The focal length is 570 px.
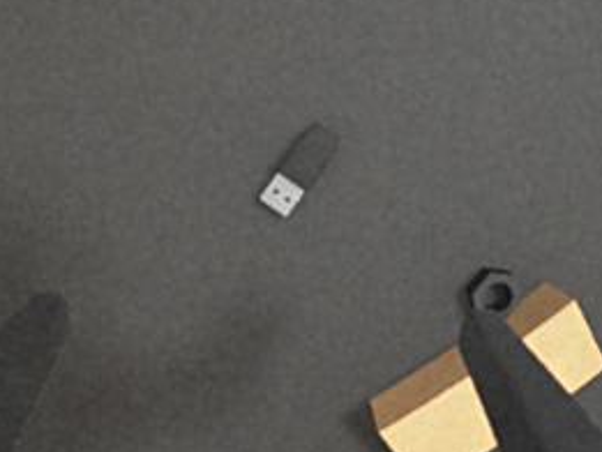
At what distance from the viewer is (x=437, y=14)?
0.663 ft

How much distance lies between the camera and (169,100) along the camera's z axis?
0.206 meters

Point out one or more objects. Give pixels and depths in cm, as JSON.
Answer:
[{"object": "nut", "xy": [508, 291], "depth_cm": 21.8}, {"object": "block", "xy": [448, 407], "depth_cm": 20.3}, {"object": "USB stick", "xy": [301, 167], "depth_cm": 20.3}]

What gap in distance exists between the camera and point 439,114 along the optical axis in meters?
0.209

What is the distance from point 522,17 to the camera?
0.665 ft

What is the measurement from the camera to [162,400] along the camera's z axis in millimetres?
230

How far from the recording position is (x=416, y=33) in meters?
0.203

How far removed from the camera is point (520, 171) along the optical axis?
214mm

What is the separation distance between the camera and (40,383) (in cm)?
9.5
